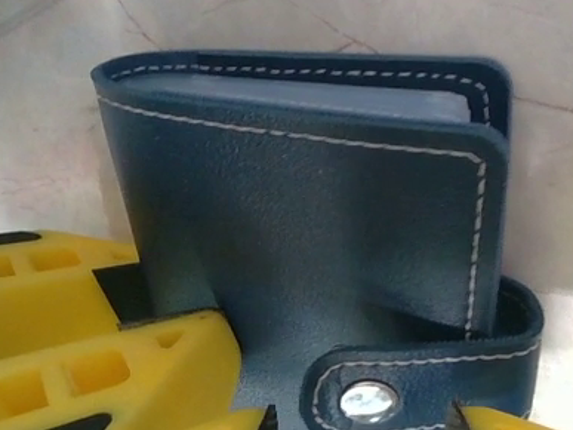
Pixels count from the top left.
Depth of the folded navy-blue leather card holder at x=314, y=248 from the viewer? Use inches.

3.8 inches

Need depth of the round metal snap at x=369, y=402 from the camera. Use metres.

0.096 metres

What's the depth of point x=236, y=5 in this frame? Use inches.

4.2 inches

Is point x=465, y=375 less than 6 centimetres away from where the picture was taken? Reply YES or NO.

NO

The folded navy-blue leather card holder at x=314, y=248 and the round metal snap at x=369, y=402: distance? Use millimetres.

27 millimetres

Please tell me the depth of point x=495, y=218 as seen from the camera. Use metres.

0.080 metres

